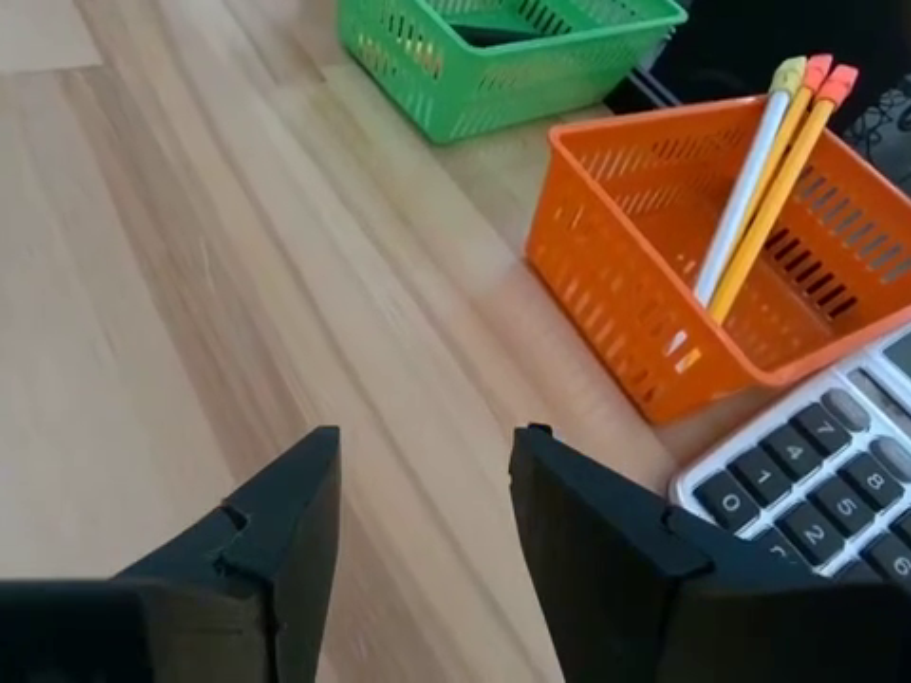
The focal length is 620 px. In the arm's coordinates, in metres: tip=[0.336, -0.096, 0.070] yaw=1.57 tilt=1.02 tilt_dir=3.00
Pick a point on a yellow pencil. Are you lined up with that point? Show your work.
Yellow pencil: pixel (837, 86)
Going straight down, the gripper lands at: (351, 580)
Gap right in the image ~ 0.198 m
Gap up in the image ~ 0.198 m
Image right, in the arm's axes = (cos(yaw), sin(yaw)) = (cos(1.57), sin(1.57)) = (0.001, 1.000)
Image up, in the arm's axes = (-sin(yaw), cos(yaw)) = (-1.000, 0.001)
Move = gap right * image right + gap up * image up = 0.198 * (0.001, 1.000) + 0.198 * (-1.000, 0.001) = (-0.198, 0.198) m
Goal = tip + move = (0.336, -0.096) + (-0.198, 0.198) = (0.138, 0.102) m
Length of the move = sqrt((-0.198)**2 + 0.198**2) = 0.280 m
Lined up (within 0.02 m)? 0.280 >= 0.02, so no
